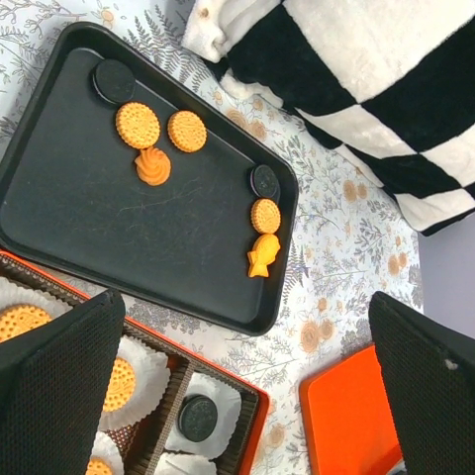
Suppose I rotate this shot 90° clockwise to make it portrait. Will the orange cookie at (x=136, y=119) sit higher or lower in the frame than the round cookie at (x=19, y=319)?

lower

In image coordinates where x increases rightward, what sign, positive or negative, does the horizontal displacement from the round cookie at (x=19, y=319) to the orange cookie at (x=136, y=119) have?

positive

